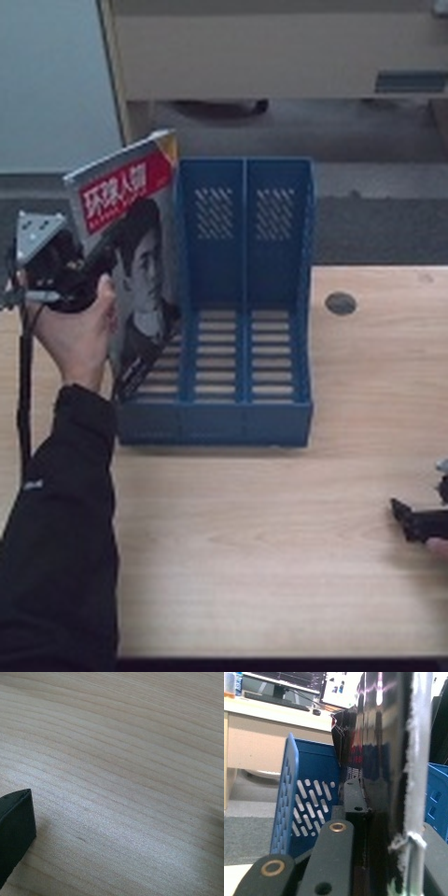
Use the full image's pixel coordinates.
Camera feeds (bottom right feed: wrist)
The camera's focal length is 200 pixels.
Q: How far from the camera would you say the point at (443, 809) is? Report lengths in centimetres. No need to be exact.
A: 22 centimetres
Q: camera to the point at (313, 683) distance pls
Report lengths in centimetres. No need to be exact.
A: 159 centimetres
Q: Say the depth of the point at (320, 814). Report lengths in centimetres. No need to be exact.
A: 27 centimetres
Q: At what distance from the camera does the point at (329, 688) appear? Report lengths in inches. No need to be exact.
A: 62 inches
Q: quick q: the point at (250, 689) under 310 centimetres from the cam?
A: yep
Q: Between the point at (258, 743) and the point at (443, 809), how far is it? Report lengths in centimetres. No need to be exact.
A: 129 centimetres
